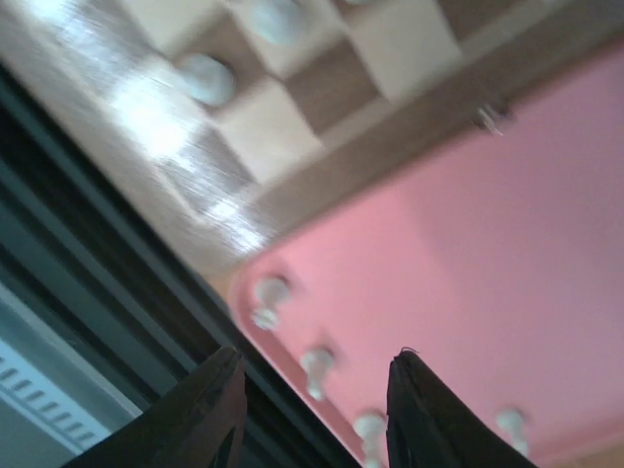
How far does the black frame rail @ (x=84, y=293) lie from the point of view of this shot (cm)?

22.5

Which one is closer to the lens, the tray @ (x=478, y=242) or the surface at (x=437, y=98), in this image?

surface at (x=437, y=98)

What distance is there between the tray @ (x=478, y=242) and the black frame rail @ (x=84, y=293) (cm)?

21.6

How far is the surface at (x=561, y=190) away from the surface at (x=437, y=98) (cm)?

8.5

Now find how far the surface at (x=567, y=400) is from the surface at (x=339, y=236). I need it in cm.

18.3

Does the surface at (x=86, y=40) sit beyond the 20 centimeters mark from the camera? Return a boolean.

false

